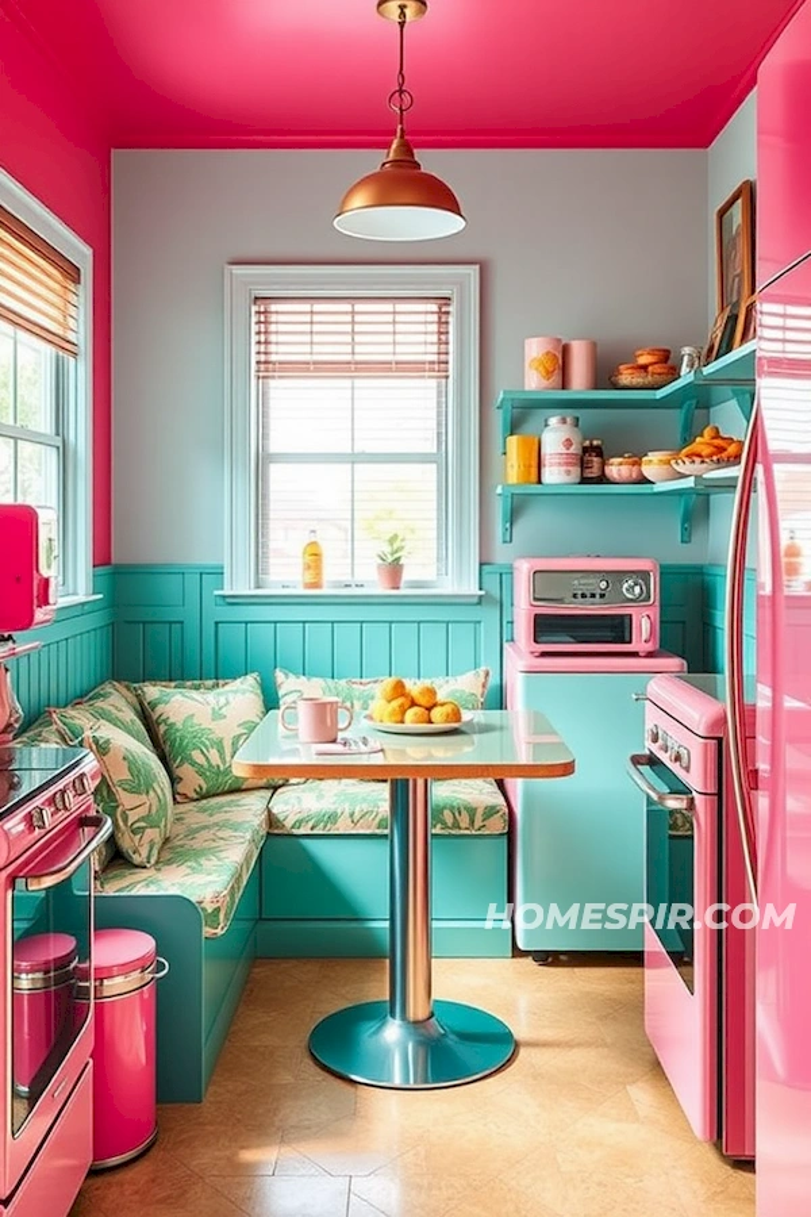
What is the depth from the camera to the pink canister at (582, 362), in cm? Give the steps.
Opposite edges: (581, 339), (580, 391)
True size across the view ≈ 18.5 cm
Apparent size = √((581 − 580)² + (391 − 339)²) = 52 px
Focal length ≈ 1180 px
Distance = focal length × true size ÷ apparent size = 1180 × 18.5 ÷ 52 = 419.8 cm
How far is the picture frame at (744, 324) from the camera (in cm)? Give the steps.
Opposite edges: (755, 292), (733, 349)
True size across the view ≈ 18.4 cm
Apparent size = √((755 − 733)² + (349 − 292)²) = 61 px
Distance = focal length × true size ÷ apparent size = 1180 × 18.4 ÷ 61 = 355.9 cm
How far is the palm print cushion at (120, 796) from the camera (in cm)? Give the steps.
Opposite edges: (106, 722), (150, 867)
True size across the view ≈ 39.5 cm
Apparent size = √((150 − 106)² + (867 − 722)²) = 152 px
Distance = focal length × true size ÷ apparent size = 1180 × 39.5 ÷ 152 = 306.6 cm
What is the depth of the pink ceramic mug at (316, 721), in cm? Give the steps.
Opposite edges: (279, 720), (352, 720)
True size across the view ≈ 17.9 cm
Apparent size = 352 − 279 = 73 px
Distance = focal length × true size ÷ apparent size = 1180 × 17.9 ÷ 73 = 289.3 cm
